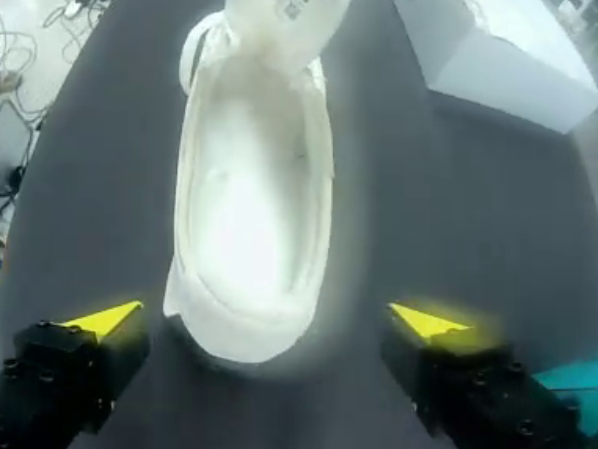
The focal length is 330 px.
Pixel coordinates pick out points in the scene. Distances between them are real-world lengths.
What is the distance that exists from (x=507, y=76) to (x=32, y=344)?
42.4 cm

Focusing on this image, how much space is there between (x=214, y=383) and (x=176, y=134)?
187mm

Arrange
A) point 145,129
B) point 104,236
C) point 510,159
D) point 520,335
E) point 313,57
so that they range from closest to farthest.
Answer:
1. point 313,57
2. point 104,236
3. point 145,129
4. point 520,335
5. point 510,159

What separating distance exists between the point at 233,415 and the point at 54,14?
6.320ft

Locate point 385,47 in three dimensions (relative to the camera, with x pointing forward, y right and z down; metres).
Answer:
(0.333, 0.104, -0.198)

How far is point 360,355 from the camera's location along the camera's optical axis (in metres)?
0.223

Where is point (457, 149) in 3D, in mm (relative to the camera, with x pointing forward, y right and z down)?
(305, 163, -71)

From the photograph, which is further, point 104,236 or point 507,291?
point 507,291

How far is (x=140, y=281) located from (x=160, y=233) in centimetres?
3.7

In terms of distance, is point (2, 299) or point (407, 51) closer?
point (2, 299)

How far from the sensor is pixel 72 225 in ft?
0.660

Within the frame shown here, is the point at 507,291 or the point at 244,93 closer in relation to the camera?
the point at 244,93

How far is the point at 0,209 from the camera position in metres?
0.714

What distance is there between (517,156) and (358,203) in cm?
23.6

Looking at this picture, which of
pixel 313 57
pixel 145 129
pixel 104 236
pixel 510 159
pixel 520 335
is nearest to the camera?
pixel 313 57

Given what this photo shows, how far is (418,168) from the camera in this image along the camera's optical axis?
284 millimetres

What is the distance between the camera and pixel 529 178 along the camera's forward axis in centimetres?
32.5

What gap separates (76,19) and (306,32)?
171.2 cm

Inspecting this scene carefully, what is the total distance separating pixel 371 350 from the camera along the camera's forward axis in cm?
22.6

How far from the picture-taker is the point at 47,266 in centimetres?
18.7

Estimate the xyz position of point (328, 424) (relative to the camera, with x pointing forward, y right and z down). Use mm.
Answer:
(203, 24, 141)

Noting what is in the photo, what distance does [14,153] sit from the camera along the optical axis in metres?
0.728

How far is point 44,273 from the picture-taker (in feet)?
0.607
